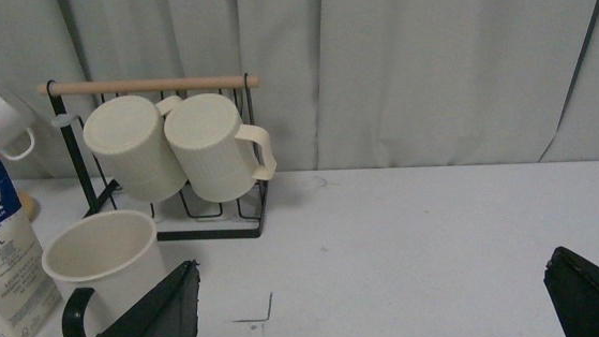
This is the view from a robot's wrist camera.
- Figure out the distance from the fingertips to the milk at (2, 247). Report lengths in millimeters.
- 380 mm
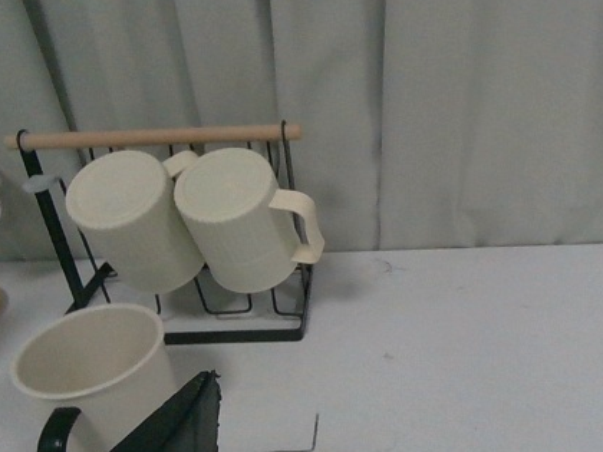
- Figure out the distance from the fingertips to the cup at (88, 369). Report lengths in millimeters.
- 390 mm
